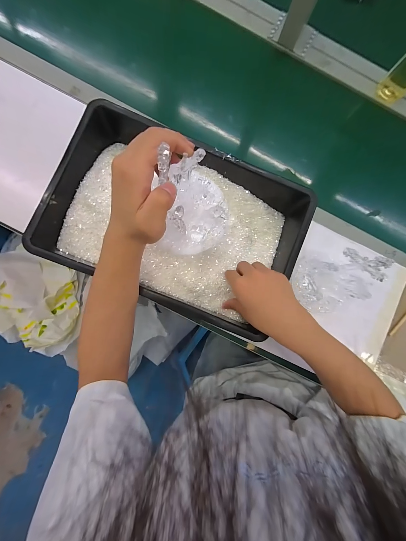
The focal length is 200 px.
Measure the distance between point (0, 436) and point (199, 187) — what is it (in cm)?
165.6

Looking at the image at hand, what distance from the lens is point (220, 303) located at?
38.1 centimetres

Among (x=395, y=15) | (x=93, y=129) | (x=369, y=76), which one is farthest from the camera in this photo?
(x=395, y=15)

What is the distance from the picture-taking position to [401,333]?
1.485 feet

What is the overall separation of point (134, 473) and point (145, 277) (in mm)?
270

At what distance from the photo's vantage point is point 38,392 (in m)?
1.44

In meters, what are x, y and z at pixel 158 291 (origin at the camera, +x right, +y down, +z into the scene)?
(-0.076, 0.036, 0.350)

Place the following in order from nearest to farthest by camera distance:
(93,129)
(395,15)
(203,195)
(203,195) → (93,129) → (395,15)

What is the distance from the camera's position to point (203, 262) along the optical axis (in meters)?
0.37

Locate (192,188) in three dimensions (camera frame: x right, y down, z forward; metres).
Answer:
(-0.015, -0.123, 0.304)

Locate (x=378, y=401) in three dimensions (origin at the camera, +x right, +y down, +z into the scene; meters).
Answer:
(0.255, 0.191, 0.297)

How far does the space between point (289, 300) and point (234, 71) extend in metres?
0.86

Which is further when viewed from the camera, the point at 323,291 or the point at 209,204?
the point at 323,291

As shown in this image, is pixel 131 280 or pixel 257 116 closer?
pixel 131 280

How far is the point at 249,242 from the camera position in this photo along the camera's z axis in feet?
1.36

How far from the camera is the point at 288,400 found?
442mm

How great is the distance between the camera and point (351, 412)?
317 millimetres

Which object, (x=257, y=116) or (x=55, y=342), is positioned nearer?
(x=55, y=342)

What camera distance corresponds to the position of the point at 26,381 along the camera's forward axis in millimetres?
1396

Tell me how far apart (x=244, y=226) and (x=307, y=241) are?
141mm

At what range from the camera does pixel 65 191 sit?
34.2 cm

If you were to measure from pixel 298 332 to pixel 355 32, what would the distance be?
3.249ft

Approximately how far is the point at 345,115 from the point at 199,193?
0.62 metres
